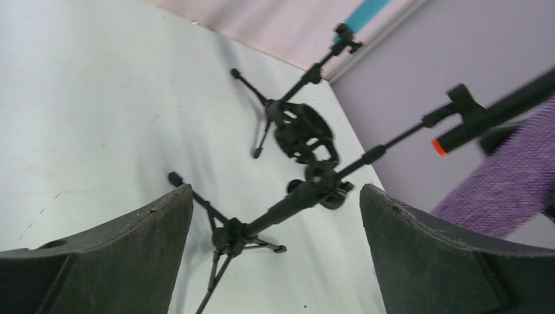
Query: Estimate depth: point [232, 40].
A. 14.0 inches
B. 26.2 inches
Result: B
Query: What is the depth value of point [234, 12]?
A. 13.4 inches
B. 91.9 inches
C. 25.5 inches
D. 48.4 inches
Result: C
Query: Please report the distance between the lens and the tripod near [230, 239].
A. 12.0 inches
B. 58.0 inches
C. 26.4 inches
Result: A
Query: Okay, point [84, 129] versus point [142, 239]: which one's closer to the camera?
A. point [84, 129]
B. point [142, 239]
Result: B
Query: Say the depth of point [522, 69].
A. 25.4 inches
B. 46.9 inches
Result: A
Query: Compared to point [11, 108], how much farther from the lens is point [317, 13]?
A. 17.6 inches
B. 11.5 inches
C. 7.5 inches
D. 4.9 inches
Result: A
